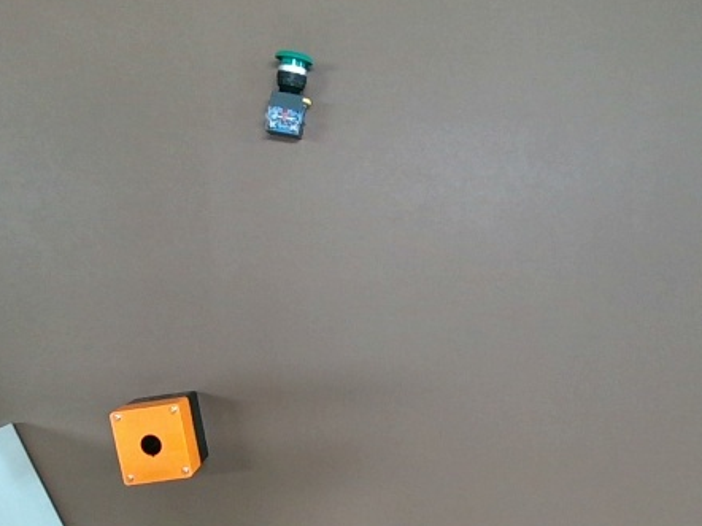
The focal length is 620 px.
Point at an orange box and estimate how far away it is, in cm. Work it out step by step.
Location: (156, 431)
Endpoints: (116, 447), (202, 431)
Span in pixels = √((202 − 116)² + (447 − 431)²) = 87 px
Real span ≈ 8.6 cm
Depth = focal length × real span ÷ span in pixels = 620 × 8.6 ÷ 87 = 61.3 cm
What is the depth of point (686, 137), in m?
0.627
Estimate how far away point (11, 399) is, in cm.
68.1
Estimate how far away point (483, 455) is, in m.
0.681
